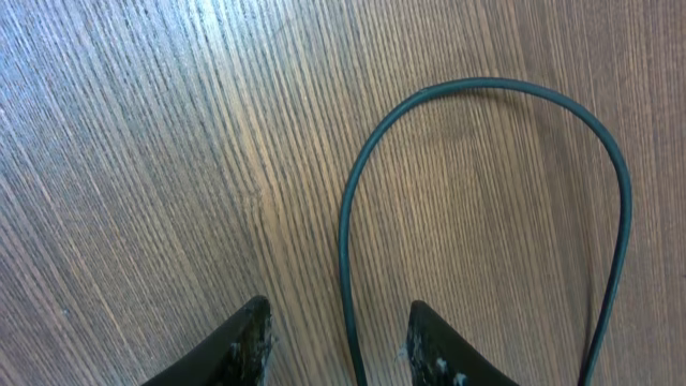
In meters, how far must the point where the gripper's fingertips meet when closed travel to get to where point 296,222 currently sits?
0.052

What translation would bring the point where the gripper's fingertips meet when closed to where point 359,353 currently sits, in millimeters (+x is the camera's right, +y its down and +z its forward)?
(8, 37, 58)

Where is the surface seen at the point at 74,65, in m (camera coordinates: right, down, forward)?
(-0.087, -0.041, 0.111)

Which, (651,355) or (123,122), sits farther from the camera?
(651,355)

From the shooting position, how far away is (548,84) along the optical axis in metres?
0.158

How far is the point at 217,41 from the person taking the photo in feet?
0.395

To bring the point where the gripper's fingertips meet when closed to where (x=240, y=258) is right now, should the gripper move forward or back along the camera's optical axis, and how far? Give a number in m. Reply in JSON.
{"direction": "forward", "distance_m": 0.040}

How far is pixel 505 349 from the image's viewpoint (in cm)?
17.7

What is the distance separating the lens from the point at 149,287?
0.420 feet

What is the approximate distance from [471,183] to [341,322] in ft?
0.275

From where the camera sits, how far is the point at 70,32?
109 millimetres

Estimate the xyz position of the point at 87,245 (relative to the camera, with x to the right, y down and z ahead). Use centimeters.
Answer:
(-9.0, 1.8, 12.1)

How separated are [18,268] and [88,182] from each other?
0.037 metres

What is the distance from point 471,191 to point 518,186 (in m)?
0.025

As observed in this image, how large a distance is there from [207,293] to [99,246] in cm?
4.1

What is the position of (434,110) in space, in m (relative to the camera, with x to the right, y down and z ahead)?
(0.038, -0.035, 0.146)

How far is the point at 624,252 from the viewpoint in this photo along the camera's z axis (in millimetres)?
184

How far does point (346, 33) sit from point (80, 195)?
4.35 inches

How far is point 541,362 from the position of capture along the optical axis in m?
0.185

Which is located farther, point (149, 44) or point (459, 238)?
point (459, 238)

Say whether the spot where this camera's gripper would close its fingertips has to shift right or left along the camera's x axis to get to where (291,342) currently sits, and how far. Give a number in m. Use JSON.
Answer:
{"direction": "left", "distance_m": 0.021}

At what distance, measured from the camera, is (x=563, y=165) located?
0.168 m

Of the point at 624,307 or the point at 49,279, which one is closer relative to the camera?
the point at 49,279

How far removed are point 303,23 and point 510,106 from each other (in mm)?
97

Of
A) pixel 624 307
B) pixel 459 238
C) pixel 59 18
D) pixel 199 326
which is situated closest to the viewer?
pixel 59 18

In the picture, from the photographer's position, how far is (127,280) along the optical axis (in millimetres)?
126

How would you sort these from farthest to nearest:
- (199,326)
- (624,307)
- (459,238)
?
(624,307)
(459,238)
(199,326)
